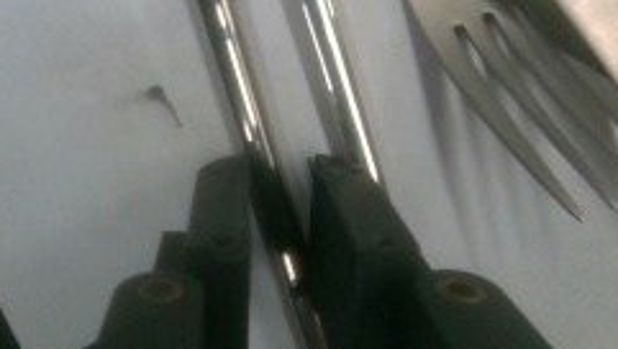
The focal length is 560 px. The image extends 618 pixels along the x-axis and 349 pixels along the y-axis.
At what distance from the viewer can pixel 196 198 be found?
0.080m

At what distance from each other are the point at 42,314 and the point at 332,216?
0.217 feet

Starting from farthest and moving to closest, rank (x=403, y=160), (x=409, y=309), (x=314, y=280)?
(x=403, y=160) > (x=314, y=280) > (x=409, y=309)

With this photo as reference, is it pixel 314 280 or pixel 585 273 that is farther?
pixel 585 273

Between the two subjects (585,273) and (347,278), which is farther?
(585,273)

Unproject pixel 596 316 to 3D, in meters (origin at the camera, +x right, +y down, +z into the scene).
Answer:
(0.059, 0.030, 0.127)

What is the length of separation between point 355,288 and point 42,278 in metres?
0.068

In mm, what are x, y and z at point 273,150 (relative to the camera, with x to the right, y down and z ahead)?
(-7, -5, 109)

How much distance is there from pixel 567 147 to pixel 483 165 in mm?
15

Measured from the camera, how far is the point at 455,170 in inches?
4.57

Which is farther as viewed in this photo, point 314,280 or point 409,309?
point 314,280

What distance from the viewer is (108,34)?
0.100 meters

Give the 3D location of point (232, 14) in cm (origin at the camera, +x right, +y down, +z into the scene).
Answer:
(-1.5, -3.0, 10.4)

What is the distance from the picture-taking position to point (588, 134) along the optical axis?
0.115 metres

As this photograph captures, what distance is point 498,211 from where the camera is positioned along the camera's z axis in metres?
0.119

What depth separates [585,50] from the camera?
10.3cm

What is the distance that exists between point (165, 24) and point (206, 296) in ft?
0.185

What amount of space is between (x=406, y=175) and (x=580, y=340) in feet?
0.172

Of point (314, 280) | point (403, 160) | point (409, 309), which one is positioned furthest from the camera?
point (403, 160)

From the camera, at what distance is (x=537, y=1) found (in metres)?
0.105

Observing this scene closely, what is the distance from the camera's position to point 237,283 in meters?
0.069

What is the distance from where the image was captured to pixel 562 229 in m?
0.122

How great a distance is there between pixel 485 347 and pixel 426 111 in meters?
0.061
